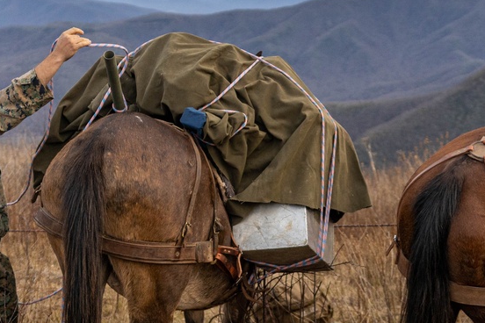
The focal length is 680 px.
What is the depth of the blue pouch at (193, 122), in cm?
305.3
